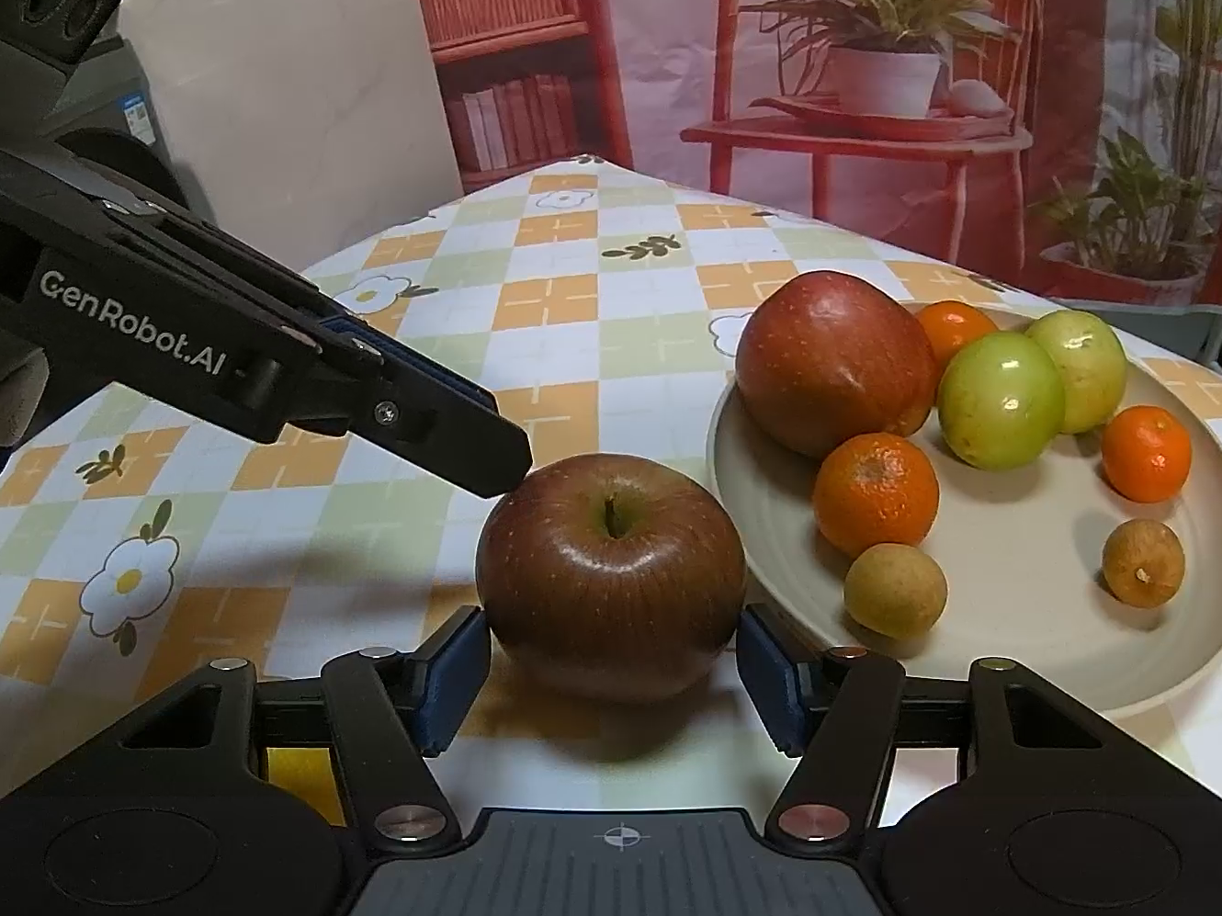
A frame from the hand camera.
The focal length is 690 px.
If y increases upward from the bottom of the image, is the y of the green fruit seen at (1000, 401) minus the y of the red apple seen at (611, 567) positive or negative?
positive
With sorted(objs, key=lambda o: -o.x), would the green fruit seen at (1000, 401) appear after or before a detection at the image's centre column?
before
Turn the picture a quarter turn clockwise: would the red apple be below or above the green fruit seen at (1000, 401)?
above
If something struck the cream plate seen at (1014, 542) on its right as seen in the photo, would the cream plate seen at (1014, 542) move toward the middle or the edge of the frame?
the middle
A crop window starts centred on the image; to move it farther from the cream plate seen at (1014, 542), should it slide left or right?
left
